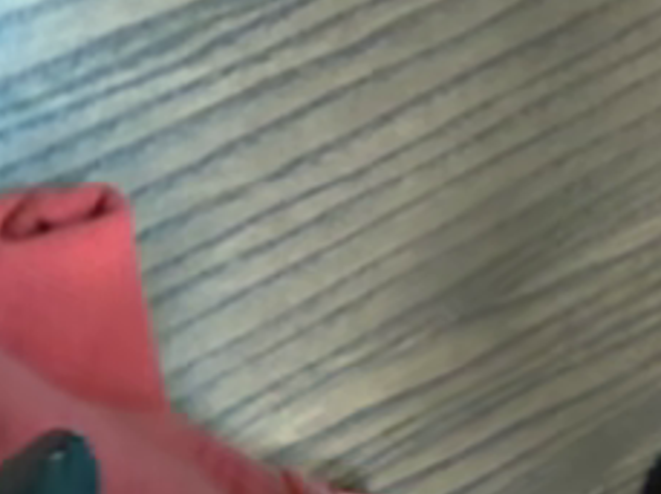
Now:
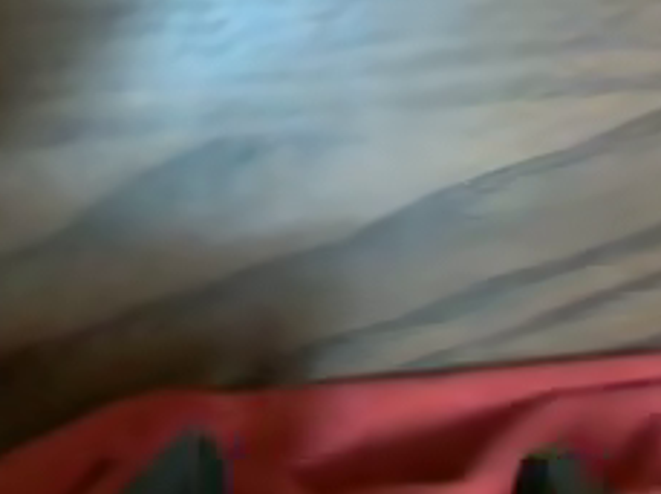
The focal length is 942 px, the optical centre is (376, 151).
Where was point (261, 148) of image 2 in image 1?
out of view
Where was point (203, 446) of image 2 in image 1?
on the gripper
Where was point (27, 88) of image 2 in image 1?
out of view
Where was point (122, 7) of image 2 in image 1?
out of view
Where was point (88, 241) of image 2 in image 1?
out of view
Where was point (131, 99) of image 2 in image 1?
out of view
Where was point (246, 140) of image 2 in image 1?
out of view
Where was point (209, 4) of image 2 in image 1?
out of view
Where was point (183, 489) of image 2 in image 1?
on the gripper
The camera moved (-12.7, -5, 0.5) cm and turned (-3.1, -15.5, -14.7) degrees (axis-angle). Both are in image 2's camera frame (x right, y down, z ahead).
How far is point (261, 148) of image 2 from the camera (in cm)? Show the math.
Match in image 1: out of view, so can't triangulate
Estimated depth ≈ 13.7 cm
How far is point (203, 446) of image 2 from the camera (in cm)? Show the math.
Match in image 1: it moves with the camera, so can't triangulate
Estimated depth ≈ 8.9 cm
